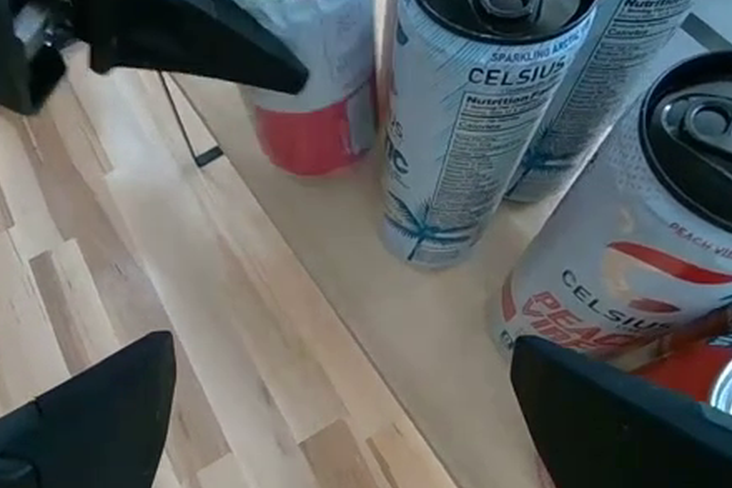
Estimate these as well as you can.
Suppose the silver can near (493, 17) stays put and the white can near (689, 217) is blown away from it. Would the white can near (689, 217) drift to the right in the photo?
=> yes
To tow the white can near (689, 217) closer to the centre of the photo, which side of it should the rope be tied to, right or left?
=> left
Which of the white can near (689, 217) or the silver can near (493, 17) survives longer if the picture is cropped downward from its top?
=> the white can
